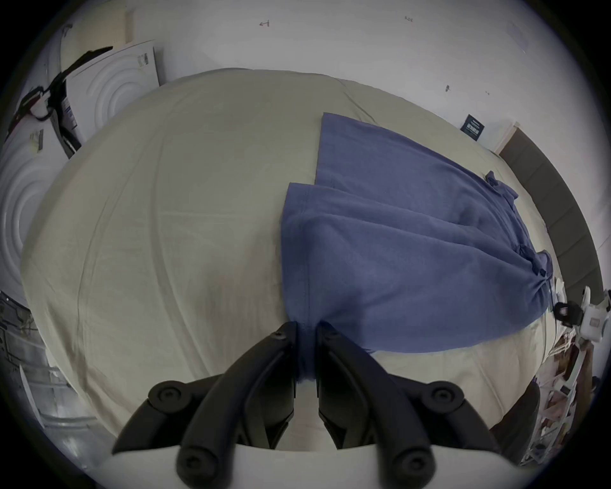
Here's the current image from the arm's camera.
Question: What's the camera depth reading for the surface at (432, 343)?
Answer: 14.0 centimeters

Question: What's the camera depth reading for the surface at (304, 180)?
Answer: 20.1 centimeters

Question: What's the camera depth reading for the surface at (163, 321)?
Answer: 11.4 centimeters

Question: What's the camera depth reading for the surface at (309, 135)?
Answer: 25.1 centimeters

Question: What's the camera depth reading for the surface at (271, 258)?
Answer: 15.4 centimeters

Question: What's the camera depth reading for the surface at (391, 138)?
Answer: 26.8 centimeters

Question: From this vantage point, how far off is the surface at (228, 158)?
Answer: 20.7 centimeters

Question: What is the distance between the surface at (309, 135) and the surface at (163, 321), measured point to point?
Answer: 30.3 centimeters

